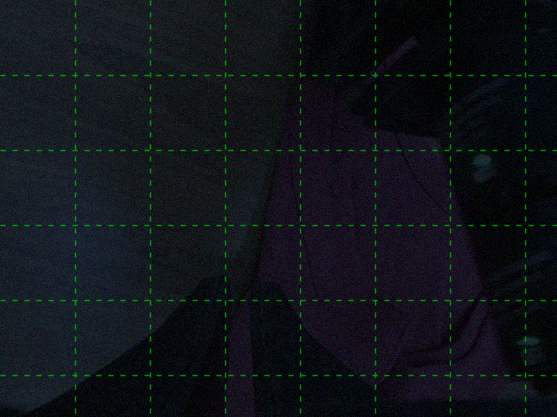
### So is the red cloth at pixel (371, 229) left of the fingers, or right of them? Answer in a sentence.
In this image, the red cloth at pixel (371, 229) sits on the gripper's right.

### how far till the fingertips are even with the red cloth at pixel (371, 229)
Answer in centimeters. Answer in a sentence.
The axial distance from the jaws to the red cloth at pixel (371, 229) is 13.3 cm.

